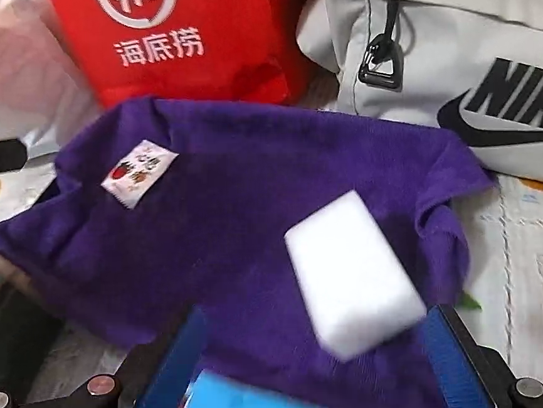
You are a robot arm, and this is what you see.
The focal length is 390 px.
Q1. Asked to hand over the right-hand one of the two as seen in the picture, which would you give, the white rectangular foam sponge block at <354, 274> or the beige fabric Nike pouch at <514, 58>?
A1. the beige fabric Nike pouch

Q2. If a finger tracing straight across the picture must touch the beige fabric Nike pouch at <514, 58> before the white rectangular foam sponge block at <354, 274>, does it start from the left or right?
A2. right

